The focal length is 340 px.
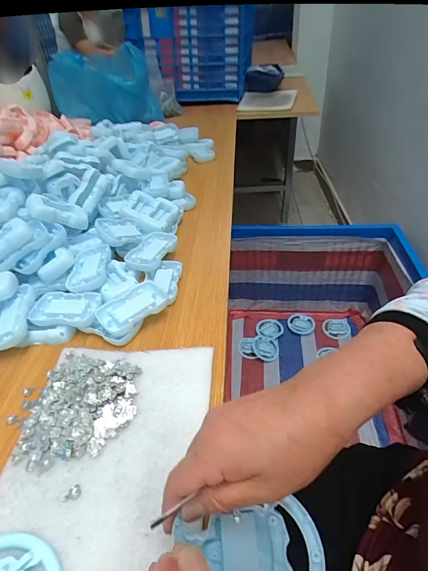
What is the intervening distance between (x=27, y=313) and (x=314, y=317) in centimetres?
119.8

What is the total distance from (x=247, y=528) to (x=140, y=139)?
2.794 ft

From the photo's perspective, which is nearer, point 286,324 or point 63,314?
point 63,314

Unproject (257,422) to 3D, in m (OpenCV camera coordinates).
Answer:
(0.028, 0.089, 0.222)

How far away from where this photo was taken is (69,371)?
1.280 ft

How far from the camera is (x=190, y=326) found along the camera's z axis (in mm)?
453

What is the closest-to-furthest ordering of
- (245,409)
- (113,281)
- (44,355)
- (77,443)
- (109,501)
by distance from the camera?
(245,409)
(109,501)
(77,443)
(44,355)
(113,281)

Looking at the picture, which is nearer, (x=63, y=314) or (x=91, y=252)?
(x=63, y=314)

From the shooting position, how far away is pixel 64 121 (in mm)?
898

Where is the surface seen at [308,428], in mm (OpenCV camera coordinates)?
(60, 92, 218)

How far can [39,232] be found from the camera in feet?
1.615

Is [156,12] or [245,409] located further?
[156,12]

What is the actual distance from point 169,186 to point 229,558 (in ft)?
2.011

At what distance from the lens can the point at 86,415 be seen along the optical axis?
1.122ft

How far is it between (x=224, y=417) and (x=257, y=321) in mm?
1264

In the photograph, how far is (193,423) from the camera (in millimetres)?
338

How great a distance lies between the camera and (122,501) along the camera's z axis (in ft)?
0.952

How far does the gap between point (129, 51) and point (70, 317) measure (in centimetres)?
82.4

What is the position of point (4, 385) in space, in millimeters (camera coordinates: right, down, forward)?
(-248, 118, 403)

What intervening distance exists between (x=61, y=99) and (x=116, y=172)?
20.81 inches

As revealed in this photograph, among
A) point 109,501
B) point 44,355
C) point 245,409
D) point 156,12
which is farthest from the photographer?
point 156,12

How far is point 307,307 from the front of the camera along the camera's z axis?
1448mm

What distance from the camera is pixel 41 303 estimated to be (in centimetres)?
47.3
